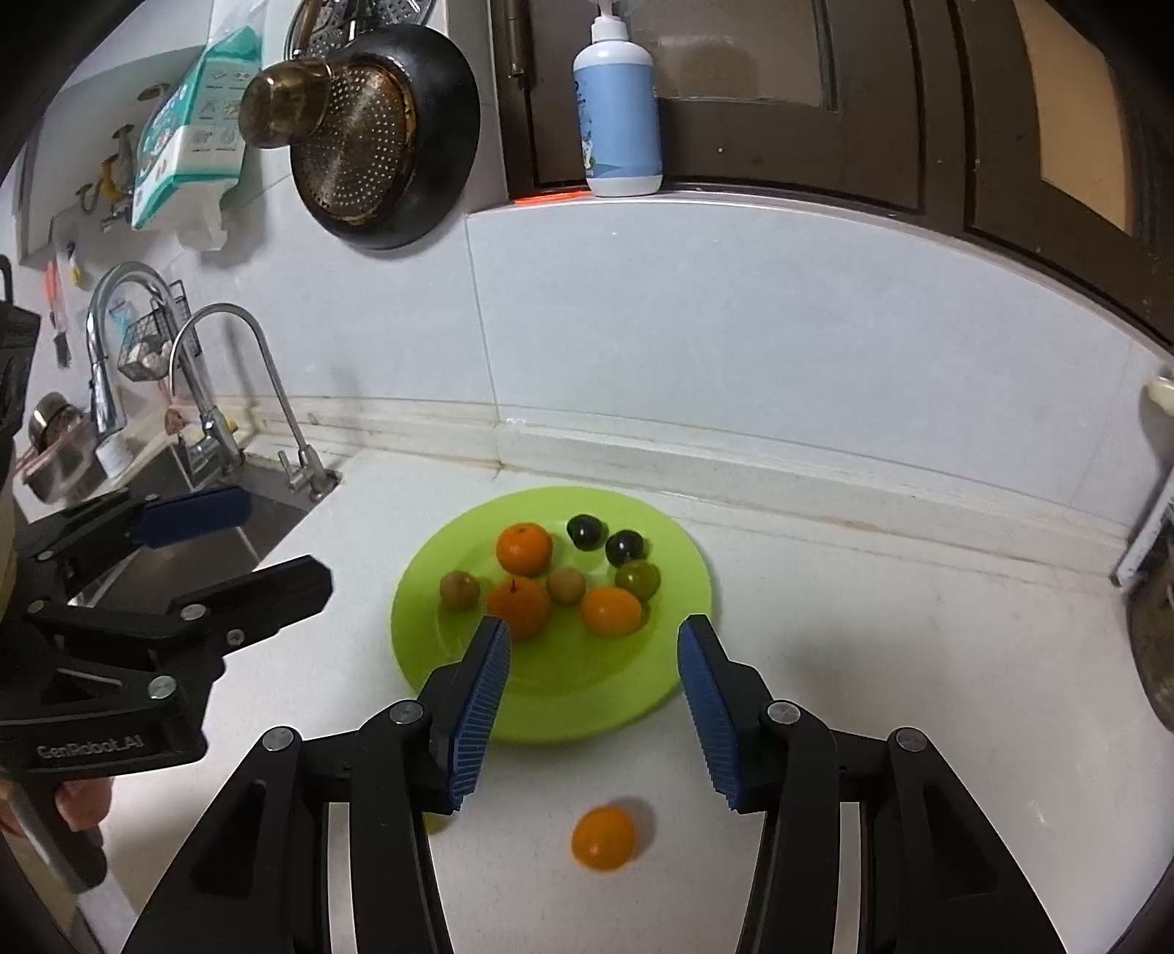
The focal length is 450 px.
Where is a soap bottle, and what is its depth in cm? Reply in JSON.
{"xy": [613, 153], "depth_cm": 25.2}
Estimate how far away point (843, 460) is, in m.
0.33
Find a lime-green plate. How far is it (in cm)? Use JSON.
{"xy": [577, 684], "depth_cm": 25.6}
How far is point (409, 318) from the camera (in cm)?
39.3
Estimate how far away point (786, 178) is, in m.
0.27
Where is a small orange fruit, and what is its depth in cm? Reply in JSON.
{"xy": [523, 544], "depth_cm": 31.4}
